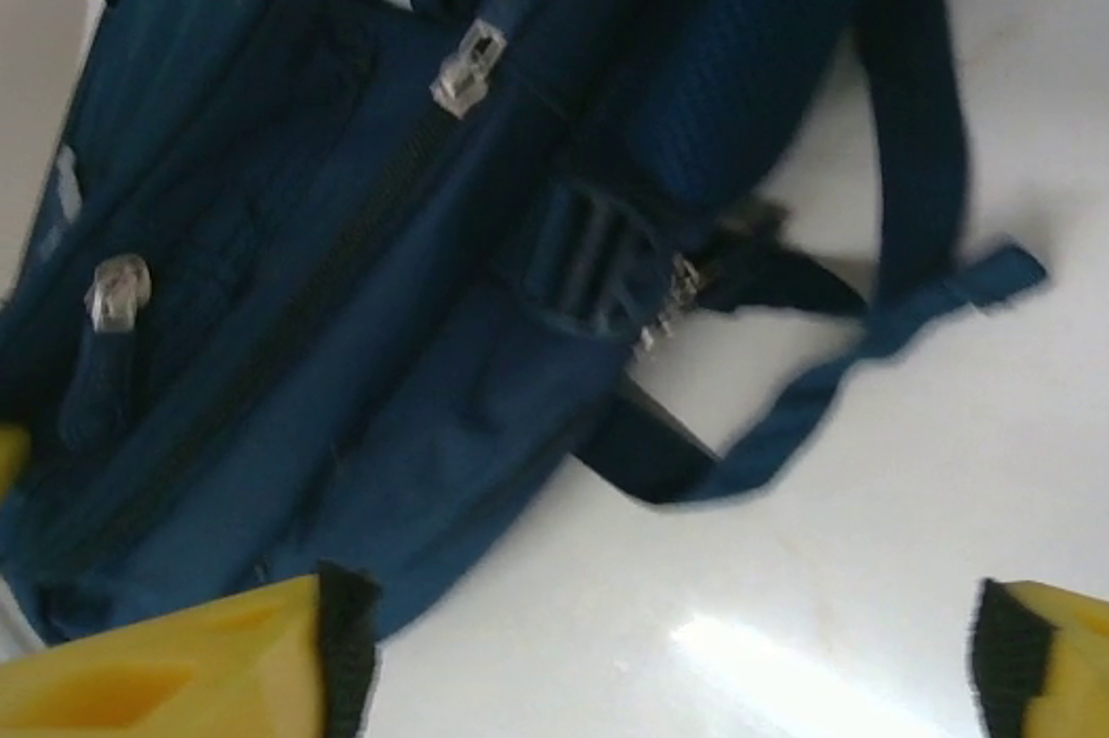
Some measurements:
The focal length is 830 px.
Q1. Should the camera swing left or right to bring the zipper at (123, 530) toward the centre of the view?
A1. left

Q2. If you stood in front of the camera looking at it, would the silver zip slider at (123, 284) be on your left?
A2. no

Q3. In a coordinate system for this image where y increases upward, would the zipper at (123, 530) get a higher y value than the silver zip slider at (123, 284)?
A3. no

